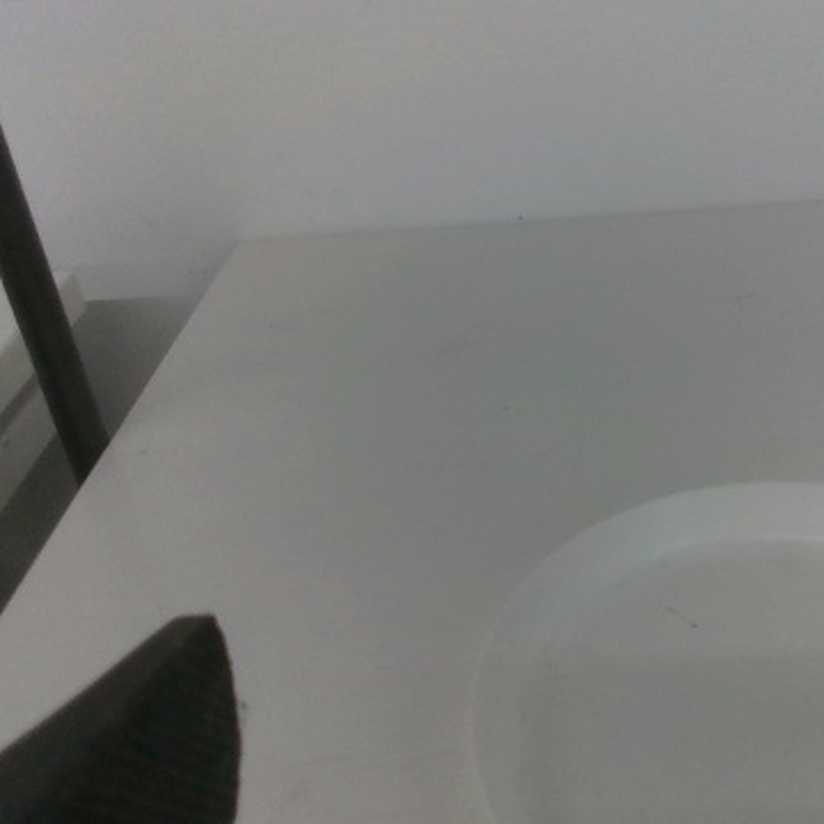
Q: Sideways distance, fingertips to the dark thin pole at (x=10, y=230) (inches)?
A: 7.7 inches to the left.
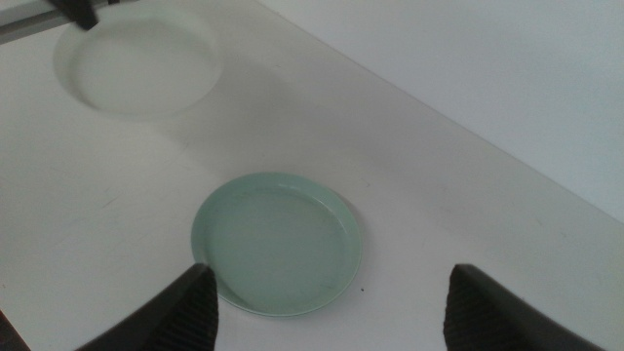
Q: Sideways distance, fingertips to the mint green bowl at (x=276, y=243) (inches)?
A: 1.9 inches to the left.
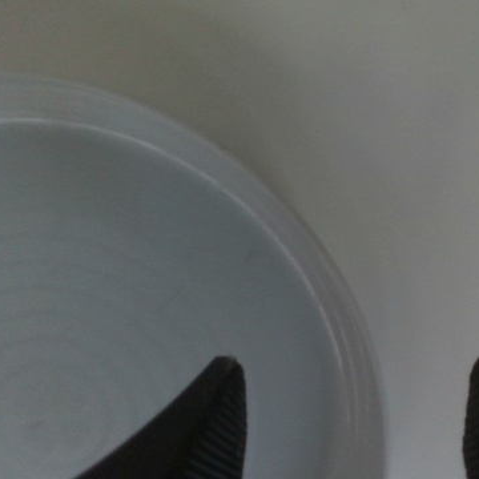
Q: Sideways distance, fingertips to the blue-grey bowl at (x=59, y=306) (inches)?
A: 3.2 inches to the left.
